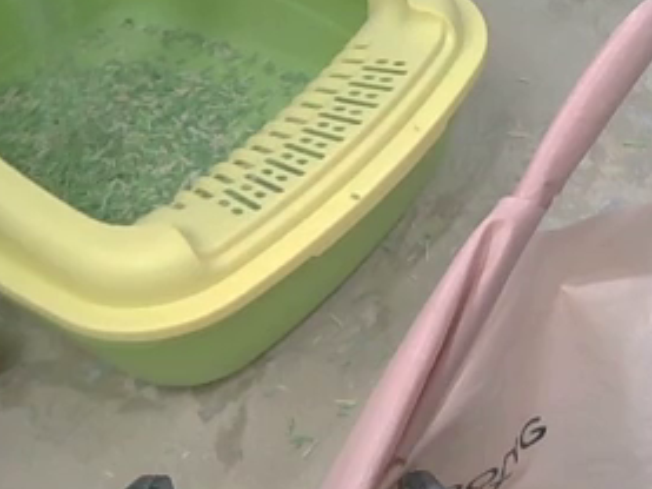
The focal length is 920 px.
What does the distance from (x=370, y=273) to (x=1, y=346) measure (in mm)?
204

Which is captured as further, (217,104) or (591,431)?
(217,104)

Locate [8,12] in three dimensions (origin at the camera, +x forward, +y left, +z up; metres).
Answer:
(0.642, 0.217, 0.156)

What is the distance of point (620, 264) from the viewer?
0.170 m

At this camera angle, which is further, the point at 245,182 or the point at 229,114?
the point at 229,114

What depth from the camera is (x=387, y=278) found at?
0.486m

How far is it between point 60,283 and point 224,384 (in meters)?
0.105

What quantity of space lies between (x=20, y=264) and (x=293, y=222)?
0.121 m

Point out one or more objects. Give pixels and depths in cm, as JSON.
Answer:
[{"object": "clean litter", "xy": [123, 123], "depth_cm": 58.3}, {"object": "pink bag", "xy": [631, 473], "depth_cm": 17.7}]

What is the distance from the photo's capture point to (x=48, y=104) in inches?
24.22

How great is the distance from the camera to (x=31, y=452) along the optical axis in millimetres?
445

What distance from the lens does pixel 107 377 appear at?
18.52 inches

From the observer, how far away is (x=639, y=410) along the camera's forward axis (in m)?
0.173

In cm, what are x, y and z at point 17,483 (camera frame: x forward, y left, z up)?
(43.5, 15.0, -11.6)

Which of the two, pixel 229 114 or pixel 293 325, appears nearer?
pixel 293 325

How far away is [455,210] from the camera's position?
1.681ft

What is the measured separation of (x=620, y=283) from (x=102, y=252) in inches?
9.98

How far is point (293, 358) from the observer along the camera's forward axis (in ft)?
1.514
